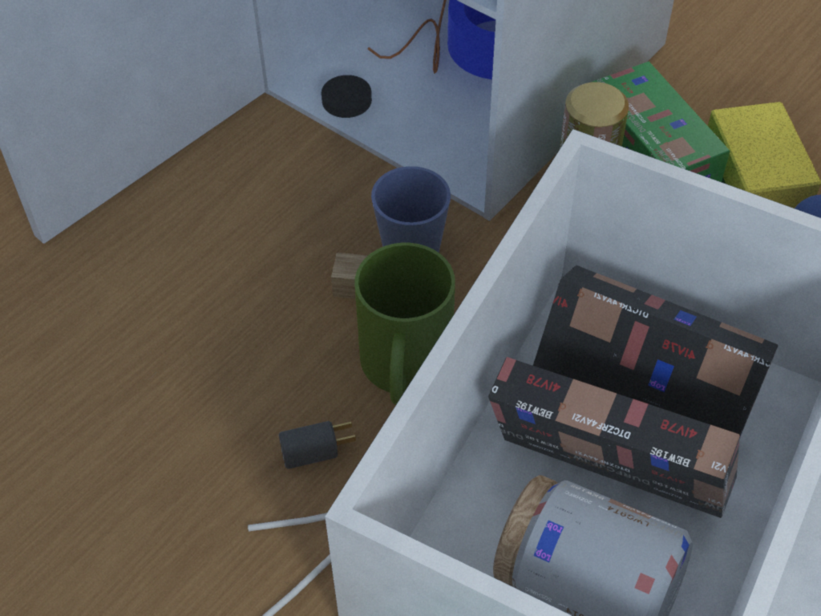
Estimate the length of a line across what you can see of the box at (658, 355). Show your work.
True size ≈ 17.0 cm
Opposite edges: (549, 313), (757, 394)
Size in pixels = √((757 − 549)² + (394 − 313)²) = 223 px
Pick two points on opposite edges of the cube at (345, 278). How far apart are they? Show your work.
True size ≈ 3.9 cm
Opposite edges: (341, 297), (351, 254)
Size in pixels = √((351 − 341)² + (297 − 254)²) = 44 px
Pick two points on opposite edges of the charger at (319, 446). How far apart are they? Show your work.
True size ≈ 3.0 cm
Opposite edges: (314, 424), (322, 460)
Size in pixels = √((322 − 314)² + (460 − 424)²) = 37 px
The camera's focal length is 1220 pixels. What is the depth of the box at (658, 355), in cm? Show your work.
Depth = focal length × true size / size in pixels = 1220 × 17.0 / 223 = 93.0 cm
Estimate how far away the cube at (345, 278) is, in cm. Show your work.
Depth = focal length × true size / size in pixels = 1220 × 3.9 / 44 = 108.1 cm
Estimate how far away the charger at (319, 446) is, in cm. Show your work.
Depth = focal length × true size / size in pixels = 1220 × 3.0 / 37 = 98.9 cm
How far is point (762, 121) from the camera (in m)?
1.138
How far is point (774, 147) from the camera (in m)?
1.118
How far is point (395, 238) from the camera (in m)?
1.036
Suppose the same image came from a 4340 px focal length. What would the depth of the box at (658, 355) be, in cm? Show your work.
Depth = focal length × true size / size in pixels = 4340 × 17.0 / 223 = 330.9 cm
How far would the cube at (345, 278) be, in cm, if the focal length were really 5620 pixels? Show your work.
Depth = focal length × true size / size in pixels = 5620 × 3.9 / 44 = 498.1 cm
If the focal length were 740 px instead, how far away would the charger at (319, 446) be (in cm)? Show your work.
Depth = focal length × true size / size in pixels = 740 × 3.0 / 37 = 60.0 cm
